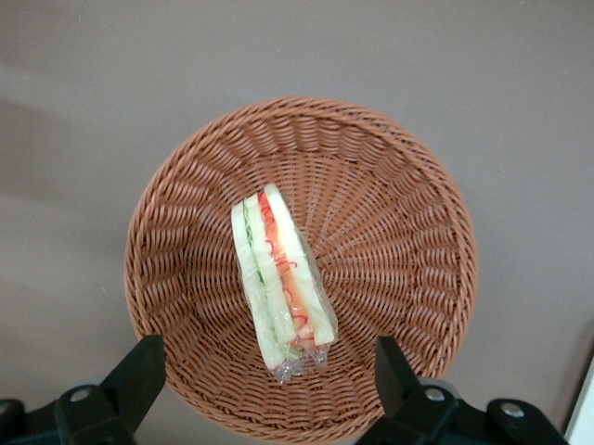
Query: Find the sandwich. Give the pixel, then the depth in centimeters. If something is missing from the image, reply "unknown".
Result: 281,278, 25 cm
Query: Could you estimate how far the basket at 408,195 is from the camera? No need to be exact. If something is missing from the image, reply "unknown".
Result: 32 cm.
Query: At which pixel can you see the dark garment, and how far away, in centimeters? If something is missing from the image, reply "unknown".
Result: unknown
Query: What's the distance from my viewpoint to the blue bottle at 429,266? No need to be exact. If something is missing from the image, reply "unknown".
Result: unknown
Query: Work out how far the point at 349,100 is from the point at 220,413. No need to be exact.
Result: 31 cm.
